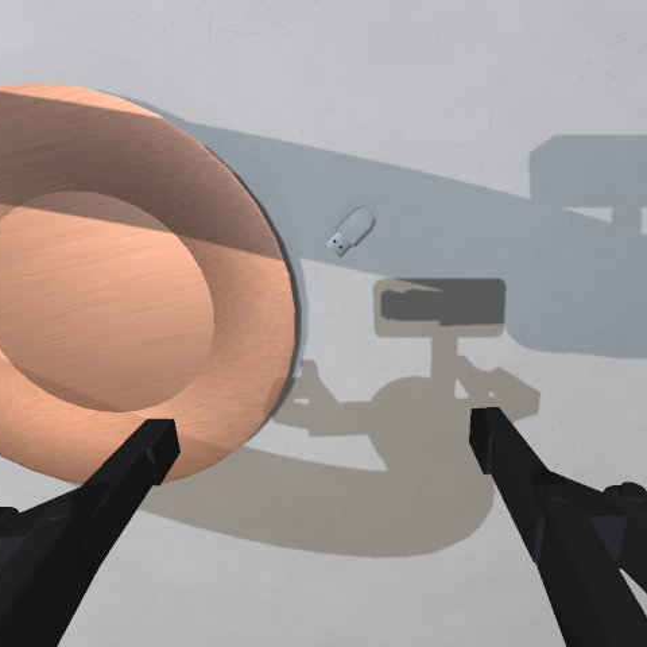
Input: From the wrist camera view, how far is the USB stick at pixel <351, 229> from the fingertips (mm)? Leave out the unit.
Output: 169
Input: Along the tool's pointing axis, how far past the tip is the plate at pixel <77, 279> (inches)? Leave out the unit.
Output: 6.6
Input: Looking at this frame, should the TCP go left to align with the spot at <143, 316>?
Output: yes
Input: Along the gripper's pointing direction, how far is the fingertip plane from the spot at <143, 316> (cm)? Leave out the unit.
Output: 16.7
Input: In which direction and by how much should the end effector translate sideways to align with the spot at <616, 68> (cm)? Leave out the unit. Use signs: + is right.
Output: +16.4
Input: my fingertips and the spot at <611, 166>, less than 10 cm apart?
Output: no
